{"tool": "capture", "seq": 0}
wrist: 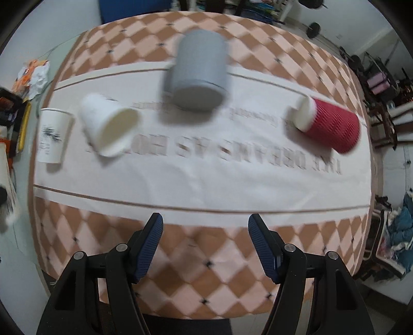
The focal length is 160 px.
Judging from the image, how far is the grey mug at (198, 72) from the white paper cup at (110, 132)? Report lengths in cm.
13.2
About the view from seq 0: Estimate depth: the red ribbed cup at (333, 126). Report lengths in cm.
17.6
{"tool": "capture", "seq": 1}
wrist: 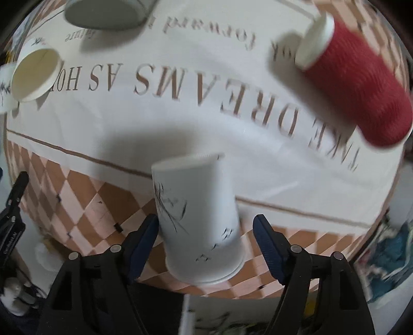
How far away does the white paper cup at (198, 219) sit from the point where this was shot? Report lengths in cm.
9.9
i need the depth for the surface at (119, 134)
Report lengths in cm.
15.4
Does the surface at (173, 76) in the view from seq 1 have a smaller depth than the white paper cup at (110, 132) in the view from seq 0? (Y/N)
Y.
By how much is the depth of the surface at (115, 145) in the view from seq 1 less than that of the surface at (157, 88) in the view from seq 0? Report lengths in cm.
6.3
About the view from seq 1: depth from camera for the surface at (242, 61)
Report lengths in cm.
12.3
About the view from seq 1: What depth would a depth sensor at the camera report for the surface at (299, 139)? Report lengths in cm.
14.9
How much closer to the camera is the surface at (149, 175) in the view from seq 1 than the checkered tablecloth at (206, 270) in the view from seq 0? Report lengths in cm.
4.2
